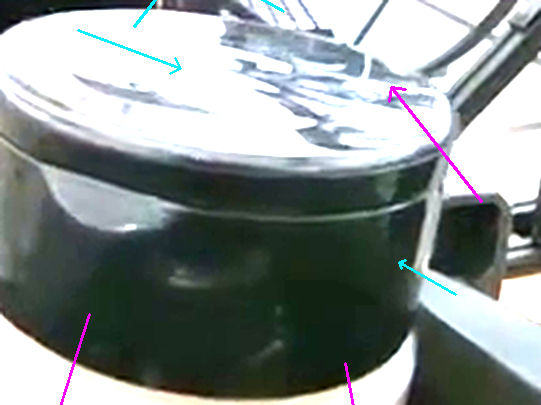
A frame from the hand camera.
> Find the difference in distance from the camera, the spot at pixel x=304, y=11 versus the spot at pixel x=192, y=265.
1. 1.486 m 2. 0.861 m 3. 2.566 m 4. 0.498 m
2.
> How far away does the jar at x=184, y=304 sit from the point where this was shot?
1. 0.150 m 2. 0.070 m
2.
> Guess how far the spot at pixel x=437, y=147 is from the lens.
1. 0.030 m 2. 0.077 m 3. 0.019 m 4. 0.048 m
2.
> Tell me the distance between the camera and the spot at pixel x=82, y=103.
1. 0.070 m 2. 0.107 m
1.
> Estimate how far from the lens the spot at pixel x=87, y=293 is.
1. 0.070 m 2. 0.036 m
1.
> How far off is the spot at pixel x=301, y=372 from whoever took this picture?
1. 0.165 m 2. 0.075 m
2.
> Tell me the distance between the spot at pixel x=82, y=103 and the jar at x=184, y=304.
0.019 m.
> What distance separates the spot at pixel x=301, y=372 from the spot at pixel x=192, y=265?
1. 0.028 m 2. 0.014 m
2.
